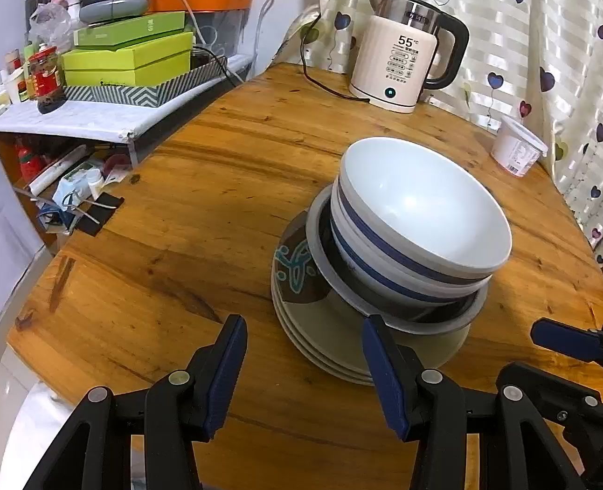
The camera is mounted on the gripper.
1. What is the distance between the camera and the point at (357, 253) (cm)? Answer in a sentence.
The depth of the point at (357, 253) is 13.5 cm.
2. Of the metal bowl seen at (421, 314) and the round wooden desk seen at (192, 235), which lies nearer to the camera? Answer in a sentence.
Comparing how far the metal bowl seen at (421, 314) and the round wooden desk seen at (192, 235) are from the camera, the nearer is the metal bowl.
3. how far apart the metal bowl seen at (421, 314) and the round wooden desk seen at (192, 235)
Give it in cm. Answer in a sentence.
The straight-line distance between the metal bowl seen at (421, 314) and the round wooden desk seen at (192, 235) is 18.4 cm.
4. Which lies at a shorter distance from the camera: the point at (539, 287) or the point at (502, 260)? Answer in a sentence.
Weighing the point at (539, 287) against the point at (502, 260) for camera distance, the nearer is the point at (502, 260).
5. In this picture, how far from the camera is the point at (140, 170) (cm)? Answer in a sentence.
In this image, the depth of the point at (140, 170) is roughly 27.2 cm.
